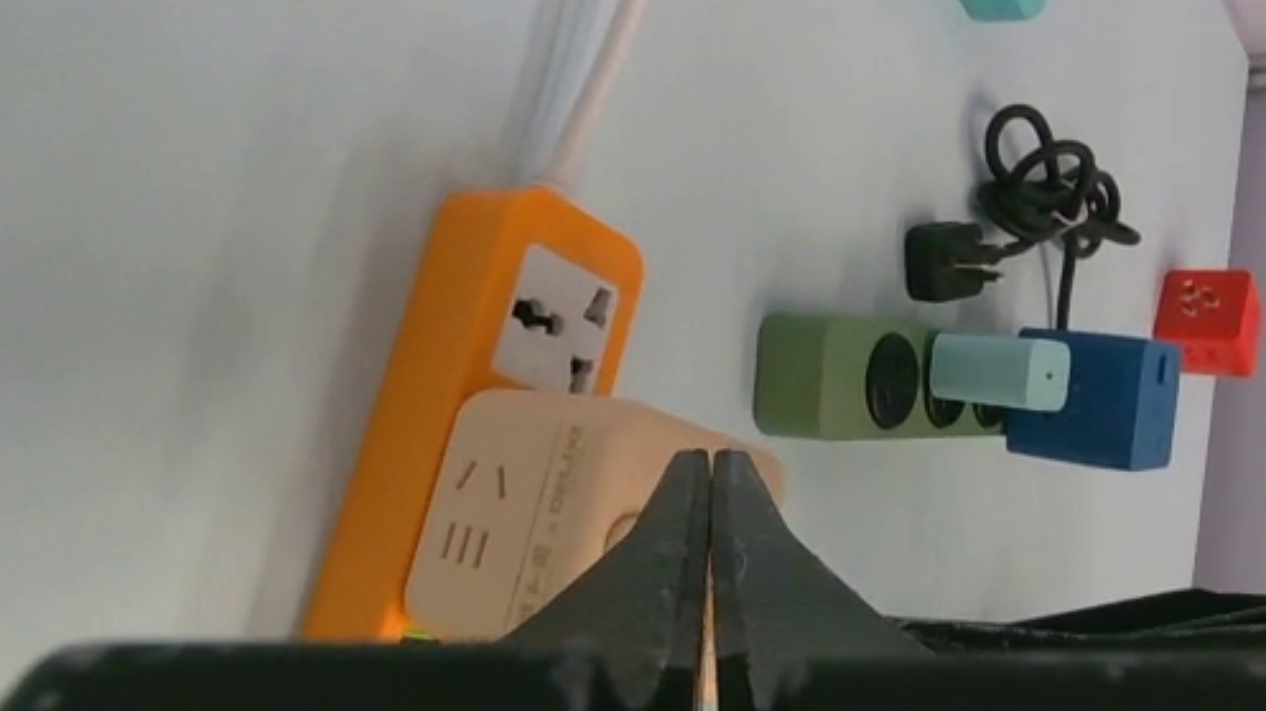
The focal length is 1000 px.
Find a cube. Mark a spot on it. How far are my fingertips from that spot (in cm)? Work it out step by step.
Where the fingertips would meet: pixel (706, 475), depth ≈ 14.9 cm
Cube: pixel (1114, 424), depth ≈ 43.5 cm
Forward = object depth - fingertip depth = 43.5 - 14.9 = 28.6 cm
Right of the fingertips ≈ 17.5 cm
Down from the fingertips ≈ 1.2 cm
Straight-line distance = √(forward² + right² + down²) = √(28.6² + 17.5² + 1.2²) = 33.6 cm
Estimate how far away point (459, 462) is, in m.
0.216
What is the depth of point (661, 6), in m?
0.316
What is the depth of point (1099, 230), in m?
0.559
